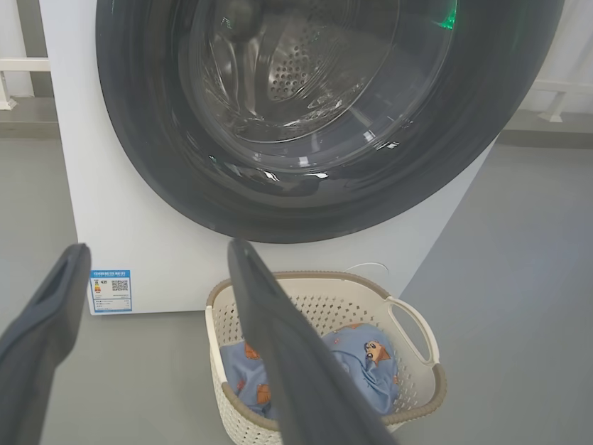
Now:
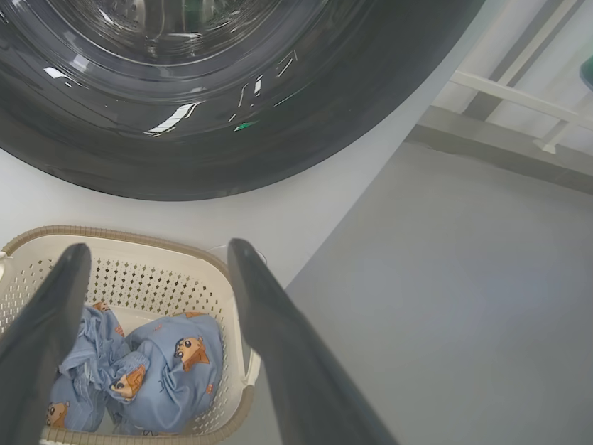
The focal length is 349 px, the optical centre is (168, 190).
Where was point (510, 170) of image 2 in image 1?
[527, 146]
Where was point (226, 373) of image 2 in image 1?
[401, 364]
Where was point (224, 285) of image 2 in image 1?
[371, 295]
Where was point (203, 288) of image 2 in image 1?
[349, 304]
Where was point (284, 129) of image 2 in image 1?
[411, 170]
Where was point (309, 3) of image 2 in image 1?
[412, 85]
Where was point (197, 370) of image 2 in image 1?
[381, 366]
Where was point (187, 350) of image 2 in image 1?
[375, 350]
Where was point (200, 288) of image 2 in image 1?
[346, 304]
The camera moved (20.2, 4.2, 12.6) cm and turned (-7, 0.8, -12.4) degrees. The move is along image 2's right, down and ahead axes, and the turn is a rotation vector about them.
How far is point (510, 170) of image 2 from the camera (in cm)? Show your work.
Match in image 1: (527, 146)
Lens distortion: too large to triangulate
Depth by eye: about 120.8 cm
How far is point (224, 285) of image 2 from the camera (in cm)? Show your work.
Match in image 1: (371, 295)
Lens distortion: small
With the camera's turn undone = (371, 295) rotated by (7, -0.8, 12.4) degrees = (336, 288)
Disparity in x = 336 - 224 = 112 px
Pixels from centre = 336 - 168 = 168 px
Depth = (focal length * move right - pixels from centre * move ahead) / disparity = (349 * 20.2 - 168 * 12.6) / 112 = (7049.8 - 2116.8) / 112 = 4933 / 112 = 44.0 cm
